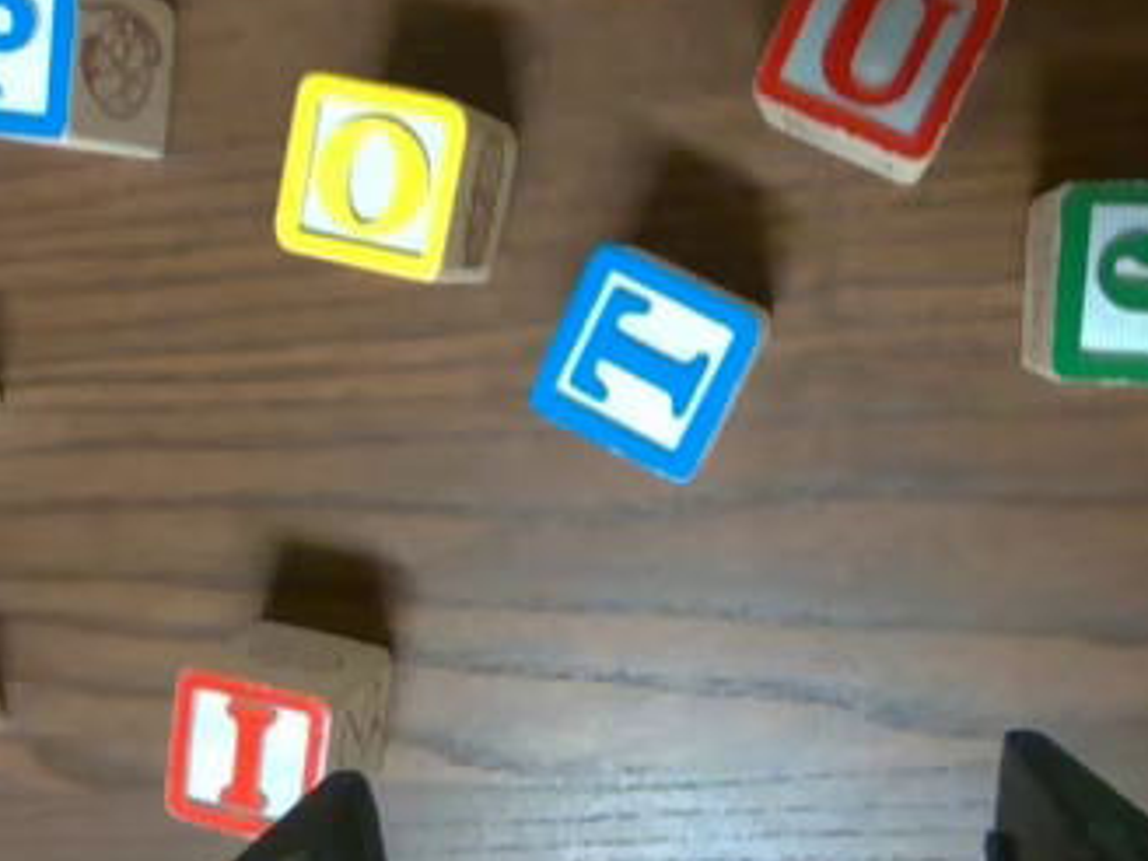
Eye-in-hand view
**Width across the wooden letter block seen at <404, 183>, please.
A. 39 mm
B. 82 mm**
A. 39 mm

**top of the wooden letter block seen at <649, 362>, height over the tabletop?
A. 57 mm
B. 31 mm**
B. 31 mm

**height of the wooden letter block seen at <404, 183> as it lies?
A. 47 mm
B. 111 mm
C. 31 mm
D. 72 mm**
C. 31 mm

